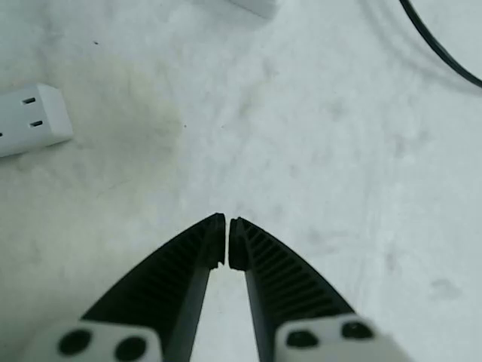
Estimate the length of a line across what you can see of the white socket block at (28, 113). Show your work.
Real size ~ 3.1 cm
Edge pixels: (21, 87), (38, 148)
Apparent size = sqrt((38 - 21)**2 + (148 - 87)**2) = 63 px
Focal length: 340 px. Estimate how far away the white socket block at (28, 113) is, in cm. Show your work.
Distance from the camera = focal length * real size / apparent size = 340 * 3.1 / 63 = 16.7 cm
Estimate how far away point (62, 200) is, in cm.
19.7
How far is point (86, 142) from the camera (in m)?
0.197
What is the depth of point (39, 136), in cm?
17.6
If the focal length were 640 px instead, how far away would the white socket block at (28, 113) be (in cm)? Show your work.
Distance from the camera = focal length * real size / apparent size = 640 * 3.1 / 63 = 31.5 cm
